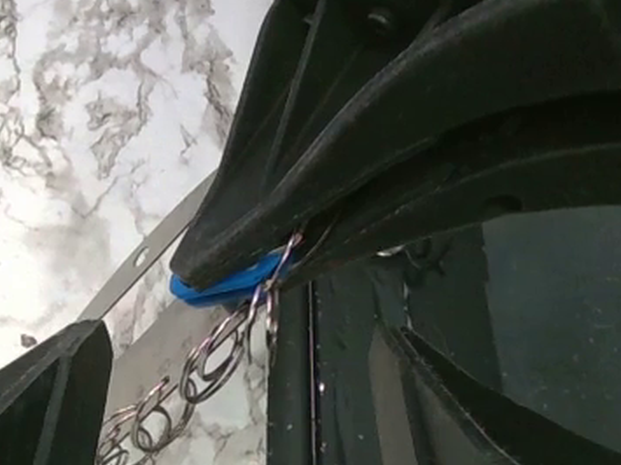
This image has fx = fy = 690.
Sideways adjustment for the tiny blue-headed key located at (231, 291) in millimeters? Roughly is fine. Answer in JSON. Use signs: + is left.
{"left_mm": 3}

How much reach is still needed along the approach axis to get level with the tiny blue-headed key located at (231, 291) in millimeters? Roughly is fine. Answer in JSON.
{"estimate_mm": 22}

